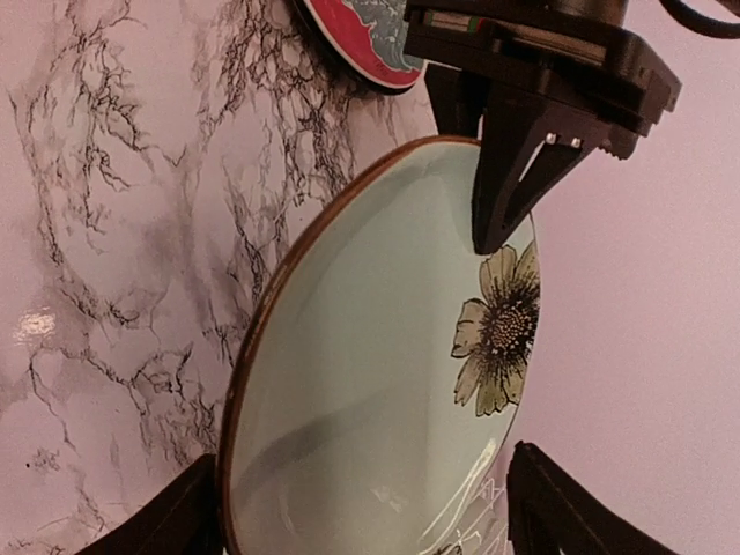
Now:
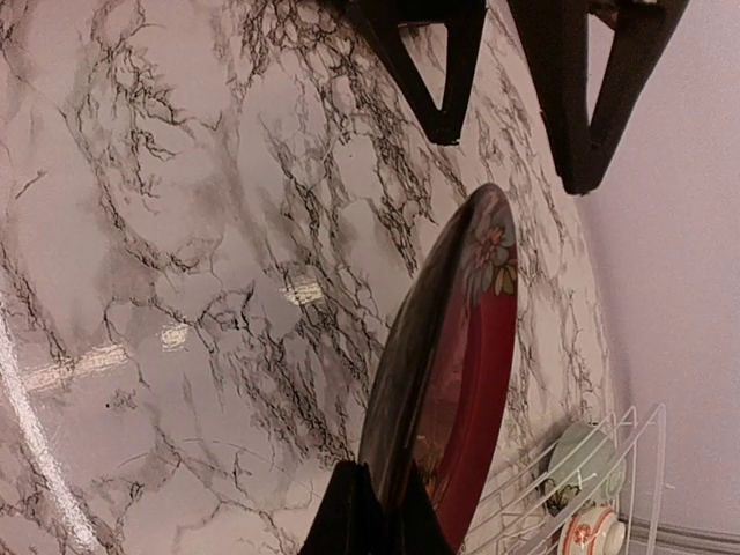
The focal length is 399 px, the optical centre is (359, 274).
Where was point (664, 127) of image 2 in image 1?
[581, 232]
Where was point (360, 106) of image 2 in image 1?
[318, 167]
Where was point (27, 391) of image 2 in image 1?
out of view
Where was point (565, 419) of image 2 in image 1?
hidden
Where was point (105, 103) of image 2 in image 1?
[64, 103]
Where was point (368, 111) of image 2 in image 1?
[324, 174]
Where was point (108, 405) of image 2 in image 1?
[28, 464]
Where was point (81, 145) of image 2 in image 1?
[27, 148]
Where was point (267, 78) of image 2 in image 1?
[238, 117]
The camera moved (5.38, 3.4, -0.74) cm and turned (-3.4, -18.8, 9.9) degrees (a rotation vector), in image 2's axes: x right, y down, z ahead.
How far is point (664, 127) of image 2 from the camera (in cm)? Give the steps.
In image 1: (581, 232)
Lens distortion: too large to triangulate
Depth by eye ≈ 37.6 cm
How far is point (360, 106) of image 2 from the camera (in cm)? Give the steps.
In image 1: (318, 167)
Lens distortion: too large to triangulate
Depth by eye ≈ 32.4 cm
